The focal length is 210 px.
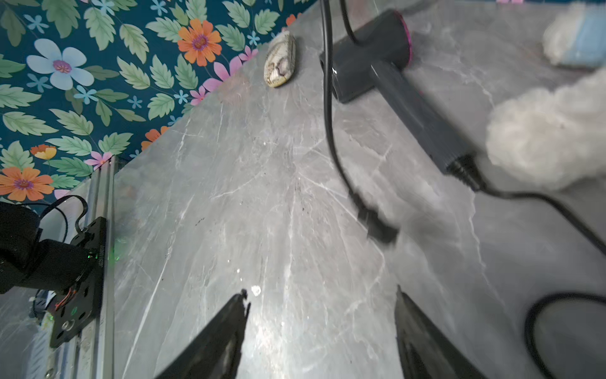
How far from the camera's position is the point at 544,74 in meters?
0.242

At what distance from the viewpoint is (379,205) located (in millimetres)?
235

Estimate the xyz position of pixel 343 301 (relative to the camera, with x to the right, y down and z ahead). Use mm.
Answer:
(29, 104, 201)

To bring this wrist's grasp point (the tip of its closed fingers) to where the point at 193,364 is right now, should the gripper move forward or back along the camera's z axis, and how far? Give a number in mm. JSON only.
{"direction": "back", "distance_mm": 36}

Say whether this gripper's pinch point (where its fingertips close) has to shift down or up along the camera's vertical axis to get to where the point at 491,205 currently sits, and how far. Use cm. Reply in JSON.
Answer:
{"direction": "up", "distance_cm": 3.2}

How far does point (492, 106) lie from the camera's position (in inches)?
9.66

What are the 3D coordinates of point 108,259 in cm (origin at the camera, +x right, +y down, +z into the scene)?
(-35.2, 12.0, 36.5)

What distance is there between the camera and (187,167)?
1.376 feet

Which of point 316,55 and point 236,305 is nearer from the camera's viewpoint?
point 236,305

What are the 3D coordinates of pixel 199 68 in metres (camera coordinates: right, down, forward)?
(-0.303, -0.290, 0.568)

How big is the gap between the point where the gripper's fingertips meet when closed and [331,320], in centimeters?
12.3

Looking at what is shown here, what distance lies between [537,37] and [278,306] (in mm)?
438

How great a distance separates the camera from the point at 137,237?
36.8 centimetres

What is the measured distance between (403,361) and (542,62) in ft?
1.153

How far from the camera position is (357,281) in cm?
20.6

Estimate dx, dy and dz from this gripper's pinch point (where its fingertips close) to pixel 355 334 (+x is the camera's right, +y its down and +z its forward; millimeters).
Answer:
(37, 72, 90)

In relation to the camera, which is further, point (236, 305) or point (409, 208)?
point (409, 208)

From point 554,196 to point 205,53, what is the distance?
27.57 inches

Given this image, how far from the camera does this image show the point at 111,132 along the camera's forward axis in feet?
1.779

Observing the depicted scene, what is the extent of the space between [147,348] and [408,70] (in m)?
0.491

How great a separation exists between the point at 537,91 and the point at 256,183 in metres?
0.307

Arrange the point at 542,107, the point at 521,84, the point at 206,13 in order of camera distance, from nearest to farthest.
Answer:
1. the point at 542,107
2. the point at 521,84
3. the point at 206,13

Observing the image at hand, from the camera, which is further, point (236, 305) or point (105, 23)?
point (105, 23)

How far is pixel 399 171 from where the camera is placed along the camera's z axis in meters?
0.247

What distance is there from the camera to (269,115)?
0.402 m

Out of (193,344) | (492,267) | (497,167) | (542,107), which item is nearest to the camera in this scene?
(193,344)

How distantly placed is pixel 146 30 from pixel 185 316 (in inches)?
22.32
